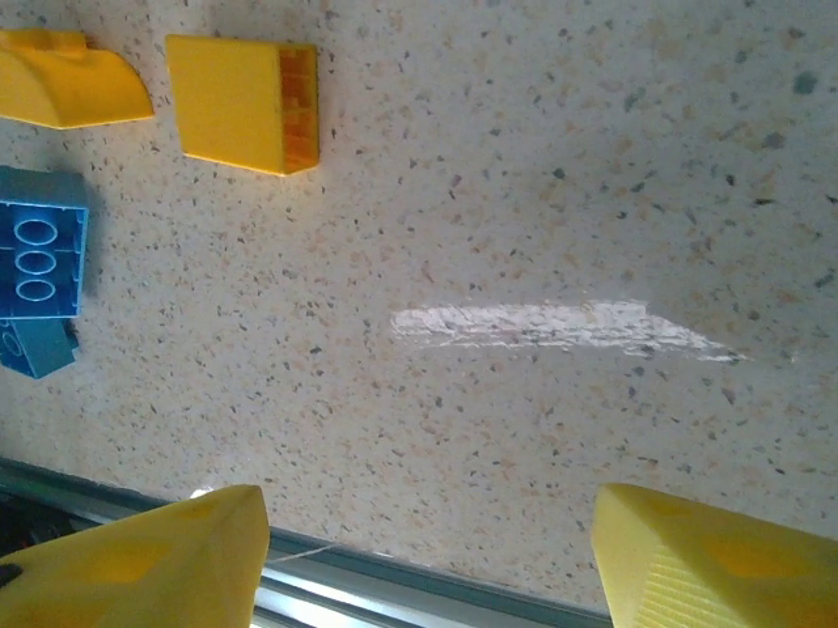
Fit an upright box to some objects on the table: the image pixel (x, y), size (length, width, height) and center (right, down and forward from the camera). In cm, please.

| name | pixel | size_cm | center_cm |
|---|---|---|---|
| yellow toy block | [242, 104] | [3.9, 3.1, 1.6] | [-4.6, -5.8, 14.0] |

